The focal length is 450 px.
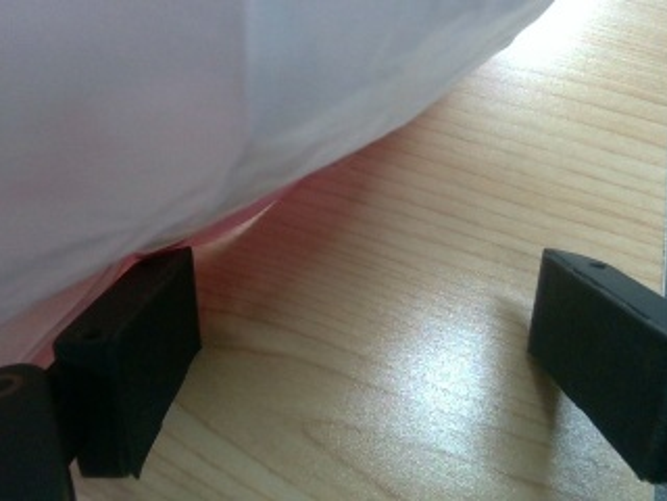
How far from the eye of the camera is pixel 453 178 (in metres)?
0.13

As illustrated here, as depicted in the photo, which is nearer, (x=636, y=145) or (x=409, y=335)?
(x=409, y=335)

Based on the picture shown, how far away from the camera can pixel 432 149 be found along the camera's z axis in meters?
0.13

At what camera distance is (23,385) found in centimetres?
5.7

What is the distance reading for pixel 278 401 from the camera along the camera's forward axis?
0.317ft

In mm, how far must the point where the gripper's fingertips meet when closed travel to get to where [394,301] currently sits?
11

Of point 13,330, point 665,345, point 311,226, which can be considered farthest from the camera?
point 311,226

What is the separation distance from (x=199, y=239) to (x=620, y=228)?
0.11 metres

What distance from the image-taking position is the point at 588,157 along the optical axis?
0.13 m

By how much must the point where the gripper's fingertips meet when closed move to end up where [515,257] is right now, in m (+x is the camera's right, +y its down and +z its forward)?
(0.039, -0.005, 0.002)

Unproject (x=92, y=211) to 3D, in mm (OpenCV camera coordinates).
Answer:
(-44, -7, 81)

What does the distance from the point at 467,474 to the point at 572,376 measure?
2.9 cm

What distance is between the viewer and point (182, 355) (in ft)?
0.29

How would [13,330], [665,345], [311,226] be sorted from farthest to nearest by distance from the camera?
[311,226]
[13,330]
[665,345]

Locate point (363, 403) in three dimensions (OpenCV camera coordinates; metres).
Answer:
(0.006, 0.033, 0.096)

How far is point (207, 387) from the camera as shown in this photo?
0.322ft

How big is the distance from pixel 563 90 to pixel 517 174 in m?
0.04

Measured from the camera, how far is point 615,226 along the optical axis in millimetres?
118

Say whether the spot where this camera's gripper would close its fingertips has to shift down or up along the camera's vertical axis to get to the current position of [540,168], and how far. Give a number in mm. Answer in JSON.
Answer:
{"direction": "up", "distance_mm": 29}

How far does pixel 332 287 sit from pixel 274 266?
0.051 ft

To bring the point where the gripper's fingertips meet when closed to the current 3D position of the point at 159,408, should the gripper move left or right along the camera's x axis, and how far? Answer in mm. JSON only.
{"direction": "left", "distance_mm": 34}

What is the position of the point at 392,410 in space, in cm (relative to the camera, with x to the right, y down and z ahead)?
(1.2, 3.4, 9.6)

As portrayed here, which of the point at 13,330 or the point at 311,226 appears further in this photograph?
the point at 311,226

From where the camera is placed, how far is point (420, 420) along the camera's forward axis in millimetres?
95

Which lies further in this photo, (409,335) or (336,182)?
(336,182)

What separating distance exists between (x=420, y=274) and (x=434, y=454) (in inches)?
1.59
